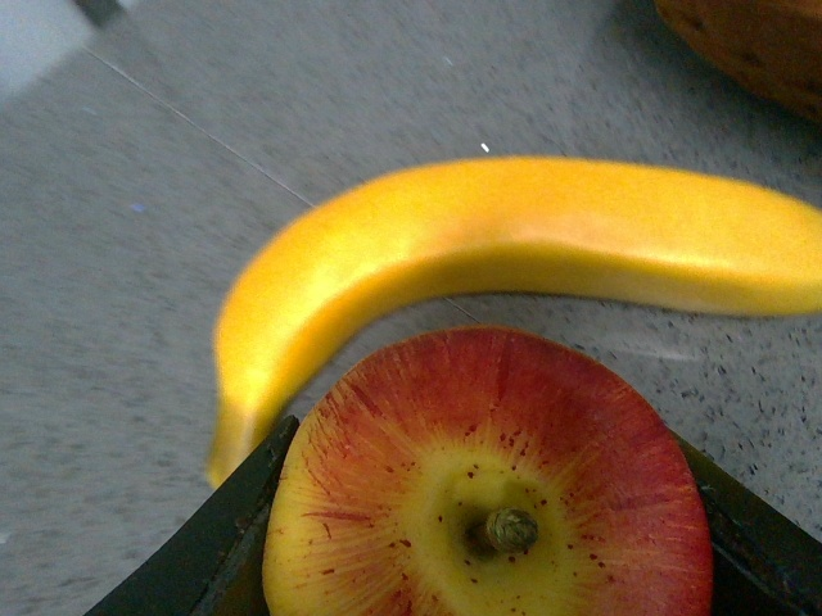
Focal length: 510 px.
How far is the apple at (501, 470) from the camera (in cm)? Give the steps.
True size ≈ 5.5 cm
Endpoints: (284, 470), (689, 470)
Size in pixels = 689 − 284 = 405 px
Depth = focal length × true size ÷ size in pixels = 510 × 5.5 ÷ 405 = 6.9 cm
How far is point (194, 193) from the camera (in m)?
0.221
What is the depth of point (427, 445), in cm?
6.8
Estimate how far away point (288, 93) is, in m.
0.238
